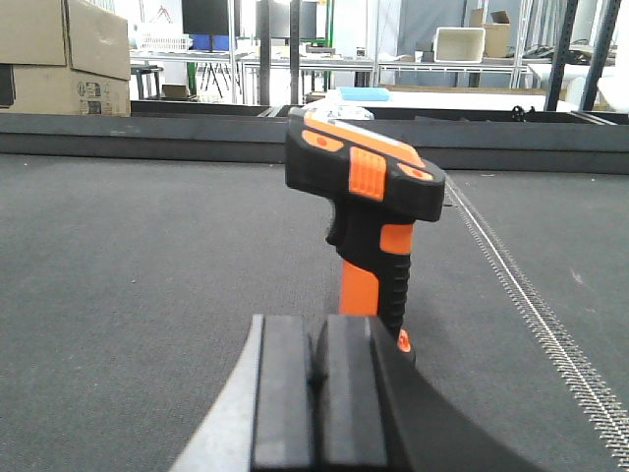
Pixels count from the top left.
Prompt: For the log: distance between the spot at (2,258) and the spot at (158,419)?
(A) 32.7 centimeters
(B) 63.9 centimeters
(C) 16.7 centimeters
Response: A

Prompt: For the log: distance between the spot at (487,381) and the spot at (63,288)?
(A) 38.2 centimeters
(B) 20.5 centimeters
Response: A

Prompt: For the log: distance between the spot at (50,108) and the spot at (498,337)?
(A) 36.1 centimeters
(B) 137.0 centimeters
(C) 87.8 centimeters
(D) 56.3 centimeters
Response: C

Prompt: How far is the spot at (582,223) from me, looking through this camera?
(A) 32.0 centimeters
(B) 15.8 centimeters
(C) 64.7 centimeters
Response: C

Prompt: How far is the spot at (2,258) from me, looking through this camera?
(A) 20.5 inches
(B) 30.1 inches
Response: A

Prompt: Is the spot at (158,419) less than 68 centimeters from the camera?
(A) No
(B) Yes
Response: B

